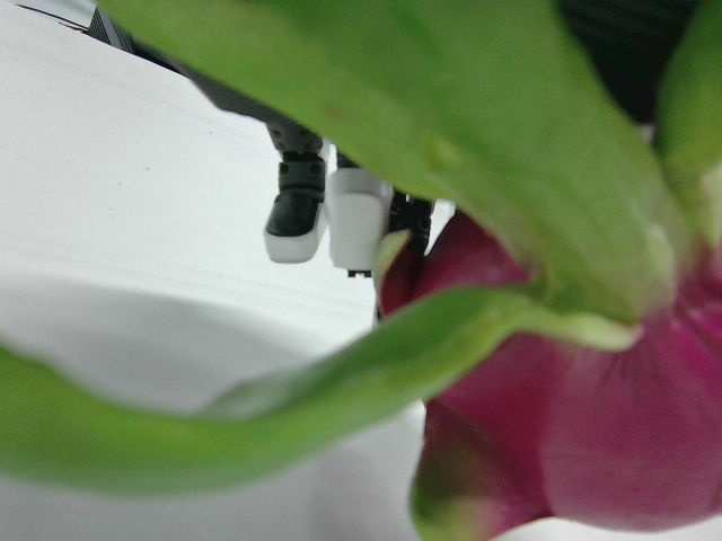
### From this vantage point, how far off is the fruit at (588, 395)? Roughly is fine.
Roughly 0.09 m.

### Quick sanity check: the surface at (71, 134) more than 0.7 m out from the camera? Answer yes or no.
No.

### How much more distant from the viewpoint is the surface at (29, 489) than the surface at (533, 274)? Roughly is fine.
Roughly 0.05 m.

